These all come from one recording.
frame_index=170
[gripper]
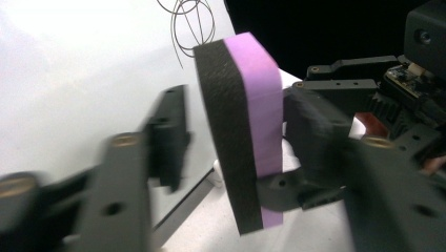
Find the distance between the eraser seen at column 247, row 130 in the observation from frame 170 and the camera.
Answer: 9.6 centimetres
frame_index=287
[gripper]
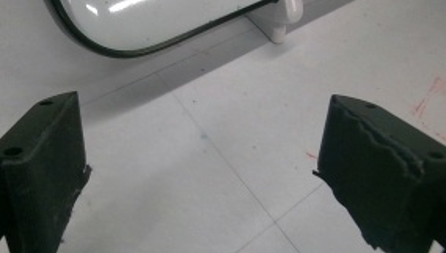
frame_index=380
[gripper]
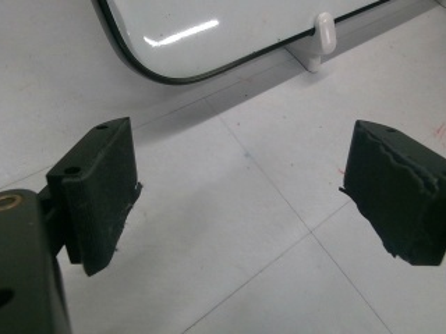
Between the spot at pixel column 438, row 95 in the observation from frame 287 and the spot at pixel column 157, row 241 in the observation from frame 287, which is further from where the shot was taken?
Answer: the spot at pixel column 438, row 95 in the observation from frame 287
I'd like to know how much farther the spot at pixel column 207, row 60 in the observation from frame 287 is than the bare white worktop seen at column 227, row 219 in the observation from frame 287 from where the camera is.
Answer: 4.3 centimetres
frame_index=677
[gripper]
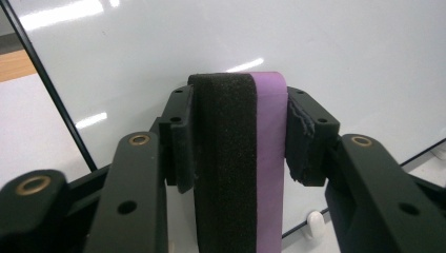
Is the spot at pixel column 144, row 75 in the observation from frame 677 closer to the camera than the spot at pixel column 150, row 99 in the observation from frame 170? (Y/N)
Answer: Y
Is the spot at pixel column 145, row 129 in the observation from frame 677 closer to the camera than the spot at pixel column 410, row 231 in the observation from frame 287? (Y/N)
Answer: N
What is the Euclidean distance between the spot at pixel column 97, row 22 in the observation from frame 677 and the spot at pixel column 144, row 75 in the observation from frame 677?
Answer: 2.9 centimetres
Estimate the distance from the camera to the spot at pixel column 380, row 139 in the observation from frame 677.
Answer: 18.1 centimetres
